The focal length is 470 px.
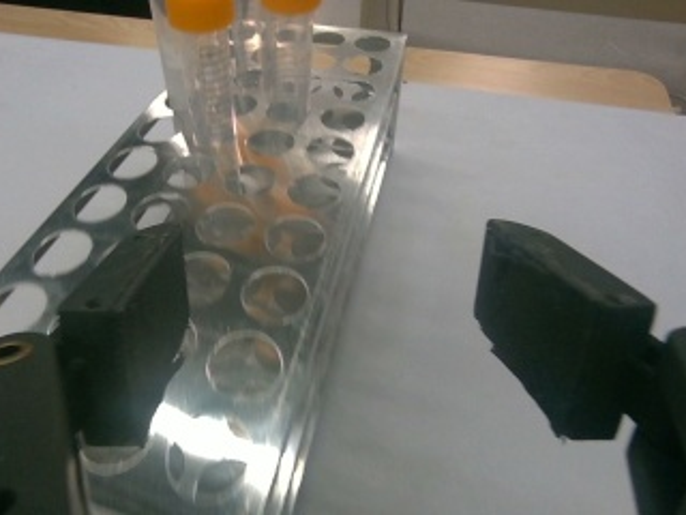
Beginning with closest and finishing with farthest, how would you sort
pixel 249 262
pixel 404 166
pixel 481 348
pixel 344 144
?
pixel 249 262 → pixel 344 144 → pixel 481 348 → pixel 404 166

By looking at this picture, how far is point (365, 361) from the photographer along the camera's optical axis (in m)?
0.203

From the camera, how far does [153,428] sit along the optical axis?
106 mm

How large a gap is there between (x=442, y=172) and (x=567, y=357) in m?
0.221

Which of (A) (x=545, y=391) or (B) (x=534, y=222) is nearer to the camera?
(A) (x=545, y=391)

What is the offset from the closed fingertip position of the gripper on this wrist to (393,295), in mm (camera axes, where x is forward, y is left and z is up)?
(114, -25, -11)

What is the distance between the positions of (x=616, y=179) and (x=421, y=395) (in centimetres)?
19.2

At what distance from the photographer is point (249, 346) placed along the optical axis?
0.122 metres

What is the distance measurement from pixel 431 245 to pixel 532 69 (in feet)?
0.835

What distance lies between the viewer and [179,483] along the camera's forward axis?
99mm

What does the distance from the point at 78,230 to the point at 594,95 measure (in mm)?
395

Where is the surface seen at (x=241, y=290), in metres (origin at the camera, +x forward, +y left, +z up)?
(0.133, 0.030, -0.010)

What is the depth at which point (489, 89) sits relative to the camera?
39.2 centimetres

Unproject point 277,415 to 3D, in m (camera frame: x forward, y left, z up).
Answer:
(0.110, 0.016, -0.038)

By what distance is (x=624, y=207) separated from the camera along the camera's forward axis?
276 millimetres

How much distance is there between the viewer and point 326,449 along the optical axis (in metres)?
0.177

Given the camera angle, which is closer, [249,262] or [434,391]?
[249,262]

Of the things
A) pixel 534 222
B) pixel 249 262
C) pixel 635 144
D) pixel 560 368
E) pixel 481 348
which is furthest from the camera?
pixel 635 144

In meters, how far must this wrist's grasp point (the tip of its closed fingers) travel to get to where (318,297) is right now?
0.022

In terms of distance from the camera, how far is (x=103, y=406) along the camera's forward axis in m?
0.069

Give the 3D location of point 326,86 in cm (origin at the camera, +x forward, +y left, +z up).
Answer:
(20.8, 0.8, 7.6)

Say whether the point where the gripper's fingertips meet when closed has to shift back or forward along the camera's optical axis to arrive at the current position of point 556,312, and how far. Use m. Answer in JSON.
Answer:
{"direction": "back", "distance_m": 0.030}

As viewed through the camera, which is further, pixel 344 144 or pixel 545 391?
pixel 344 144

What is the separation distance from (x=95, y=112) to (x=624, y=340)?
355 mm

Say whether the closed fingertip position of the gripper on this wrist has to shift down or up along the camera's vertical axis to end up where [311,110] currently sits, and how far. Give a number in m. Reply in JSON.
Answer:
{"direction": "up", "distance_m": 0.068}

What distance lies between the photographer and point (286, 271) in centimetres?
13.8

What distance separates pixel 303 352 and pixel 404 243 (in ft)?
0.454
